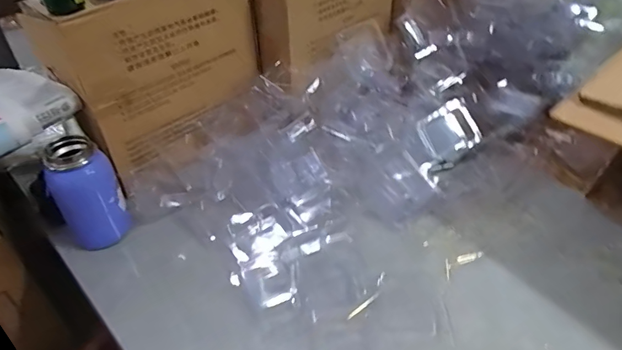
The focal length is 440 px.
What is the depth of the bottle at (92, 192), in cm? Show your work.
Edges: (59, 138), (112, 245)
True size: about 15.0 cm
Size in the image = sqrt((112 - 59)^2 + (245 - 138)^2) = 119 px
Depth = focal length * true size / size in the image = 440 * 15.0 / 119 = 55.5 cm
